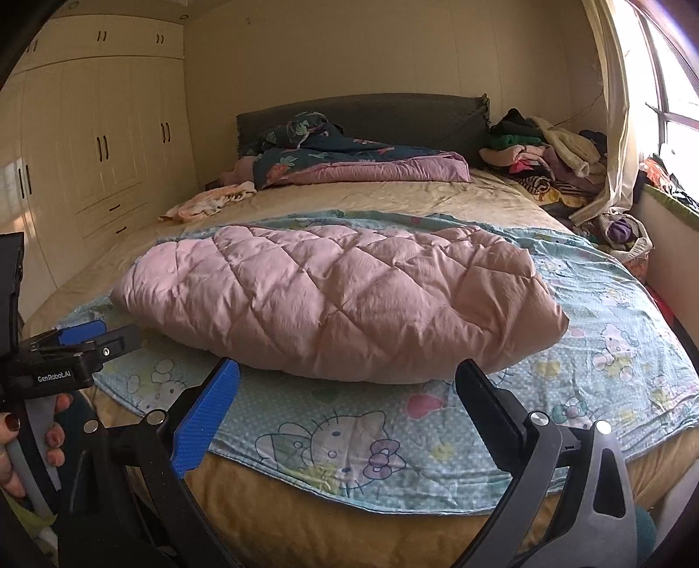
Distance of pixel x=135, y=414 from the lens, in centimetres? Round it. approx. 24 centimetres
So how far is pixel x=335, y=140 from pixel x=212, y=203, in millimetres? approx. 855 millimetres
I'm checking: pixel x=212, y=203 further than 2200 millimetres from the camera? no
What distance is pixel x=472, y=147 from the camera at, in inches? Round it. approx. 68 inches
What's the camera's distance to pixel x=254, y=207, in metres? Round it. approx. 1.07 metres
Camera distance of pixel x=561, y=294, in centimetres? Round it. approx. 35 centimetres
